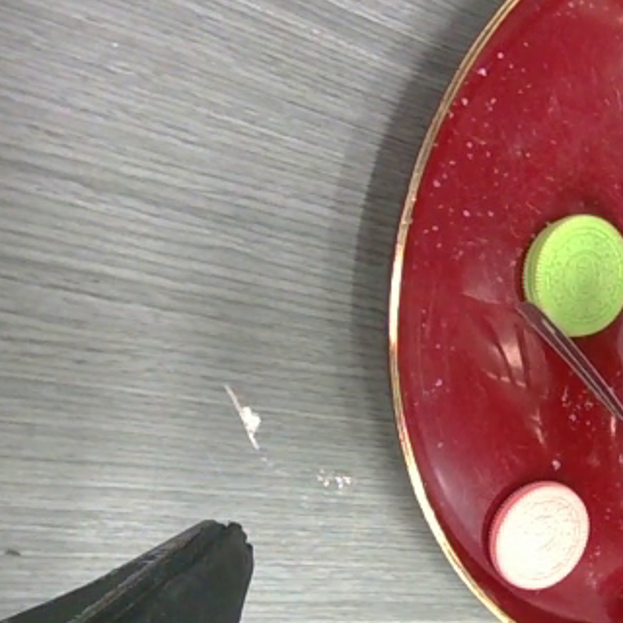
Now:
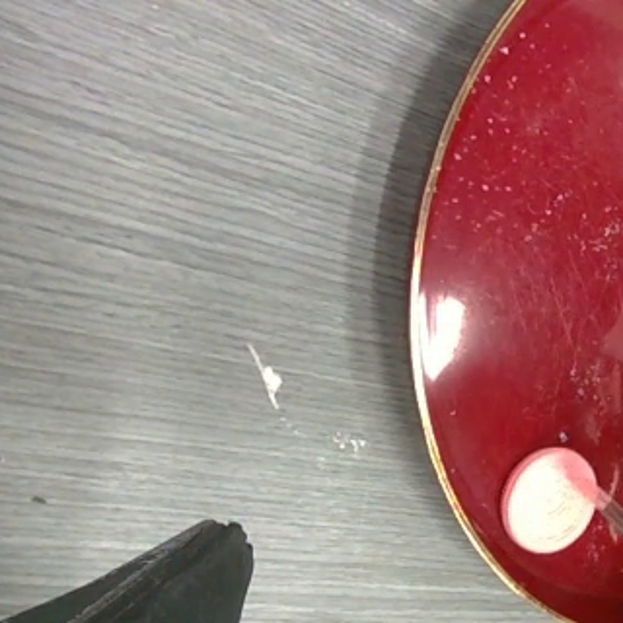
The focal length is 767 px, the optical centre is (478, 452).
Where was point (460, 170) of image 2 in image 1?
[439, 197]
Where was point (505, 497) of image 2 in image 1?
[493, 532]
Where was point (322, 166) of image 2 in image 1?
[295, 199]
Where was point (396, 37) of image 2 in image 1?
[368, 64]
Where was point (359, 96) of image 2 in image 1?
[331, 125]
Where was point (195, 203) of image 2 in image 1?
[164, 243]
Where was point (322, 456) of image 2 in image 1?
[305, 495]
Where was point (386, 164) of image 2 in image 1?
[362, 194]
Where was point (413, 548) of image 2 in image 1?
[404, 583]
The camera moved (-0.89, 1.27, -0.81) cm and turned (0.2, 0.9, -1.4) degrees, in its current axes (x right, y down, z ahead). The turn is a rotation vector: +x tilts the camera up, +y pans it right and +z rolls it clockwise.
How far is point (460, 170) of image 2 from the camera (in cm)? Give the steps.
Same point in image 1: (439, 197)
Lens distortion: small
Corrected for the turn = (439, 197) rotated by (-0.2, -0.9, 1.4) degrees = (433, 199)
Shift in y = 199 − 170 = 29 px
Pixels from centre = 199 − 452 = -253 px
Depth = (focal length × move down − pixels from centre × move ahead) ÷ shift = (767 × 1.27 − (-253) × (-0.81)) ÷ 29 = (974.09 − 204.93) ÷ 29 = 769.16 ÷ 29 = 26.5 cm
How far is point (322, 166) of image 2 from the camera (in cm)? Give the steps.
Same point in image 1: (295, 199)
Lens distortion: small
Corrected for the turn = (295, 199) rotated by (-0.2, -0.9, 1.4) degrees = (289, 196)
Shift in x = 289 − 322 = -33 px
Pixels from centre = 289 − 478 = -189 px
Depth = (focal length × move right − pixels from centre × move ahead) ÷ shift = (767 × (-0.89) − (-189) × (-0.81)) ÷ (-33) = (-682.63 − 153.09) ÷ (-33) = -835.72 ÷ (-33) = 25.3 cm
